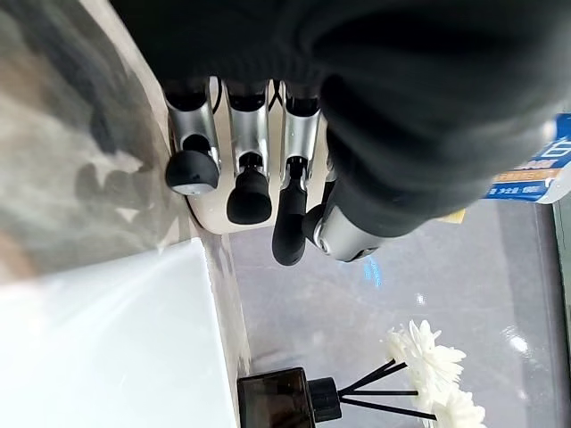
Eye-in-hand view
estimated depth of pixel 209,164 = 11.3cm.
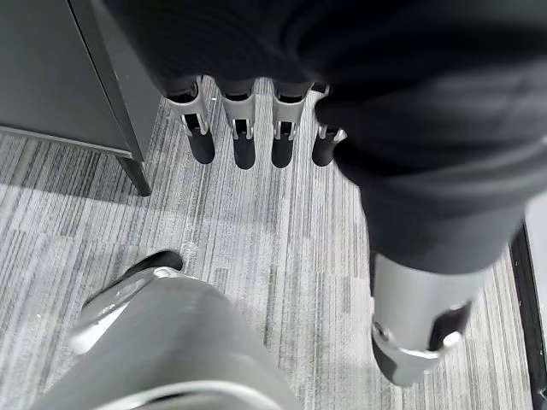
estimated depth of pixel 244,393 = 13.9cm.
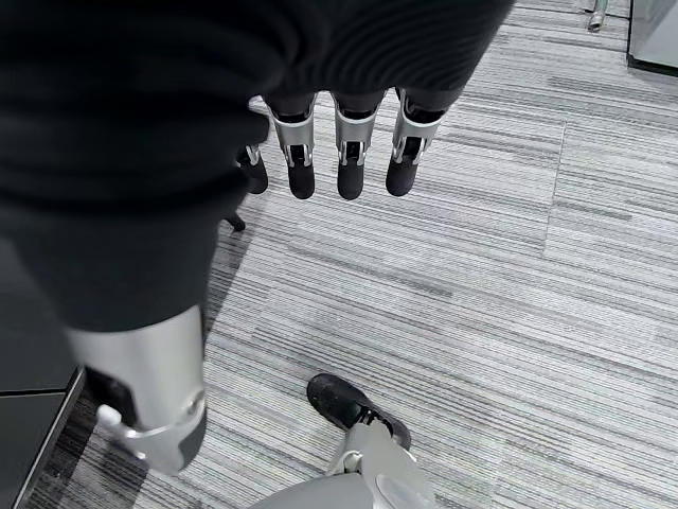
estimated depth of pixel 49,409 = 39.5cm.
